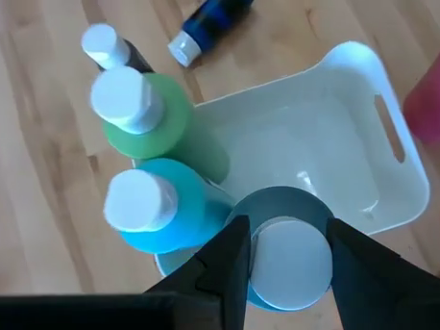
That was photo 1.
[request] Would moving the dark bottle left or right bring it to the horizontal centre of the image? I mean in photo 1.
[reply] Right
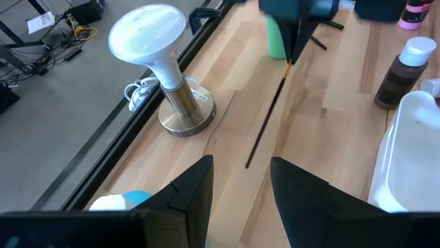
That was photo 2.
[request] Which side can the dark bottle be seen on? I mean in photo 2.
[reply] Right
